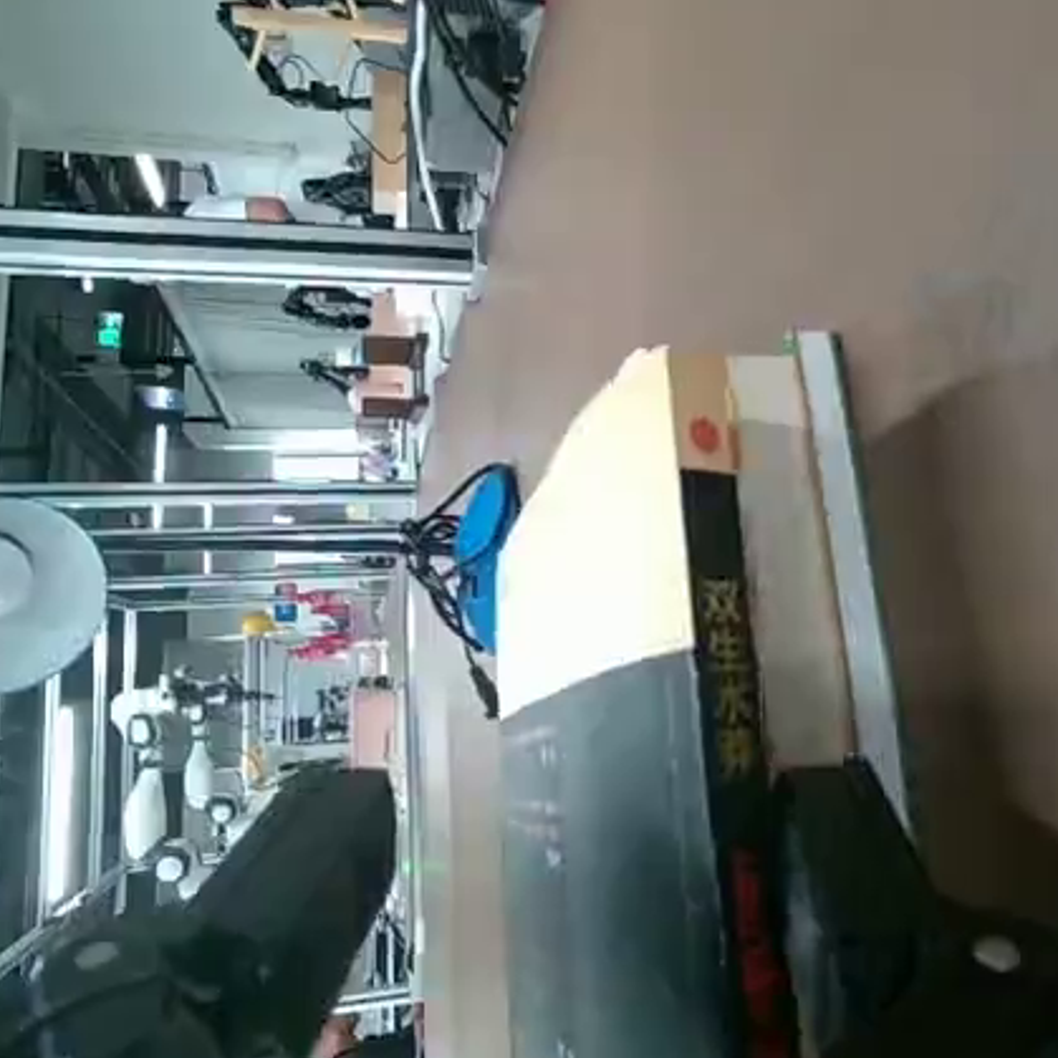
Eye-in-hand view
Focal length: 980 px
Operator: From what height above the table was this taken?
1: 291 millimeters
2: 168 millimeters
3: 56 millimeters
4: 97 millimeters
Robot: 4
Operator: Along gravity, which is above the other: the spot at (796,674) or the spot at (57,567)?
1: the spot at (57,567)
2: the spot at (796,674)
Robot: 1
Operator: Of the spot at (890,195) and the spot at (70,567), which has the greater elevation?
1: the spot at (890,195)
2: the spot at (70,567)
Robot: 2
